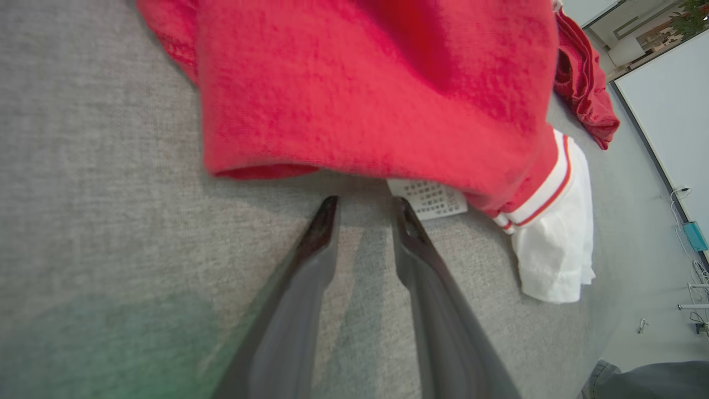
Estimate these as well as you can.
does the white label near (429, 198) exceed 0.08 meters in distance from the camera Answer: yep
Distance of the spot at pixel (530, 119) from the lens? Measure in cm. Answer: Approximately 9.7 centimeters.
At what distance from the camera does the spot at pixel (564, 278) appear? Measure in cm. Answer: Roughly 13.3 centimeters from the viewpoint.
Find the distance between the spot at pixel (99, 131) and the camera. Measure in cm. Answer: Somewhere near 6.7 centimeters.
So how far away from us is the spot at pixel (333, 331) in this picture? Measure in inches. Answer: Close to 3.4 inches.
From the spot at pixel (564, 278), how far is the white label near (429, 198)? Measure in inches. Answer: Roughly 3.5 inches in a straight line.
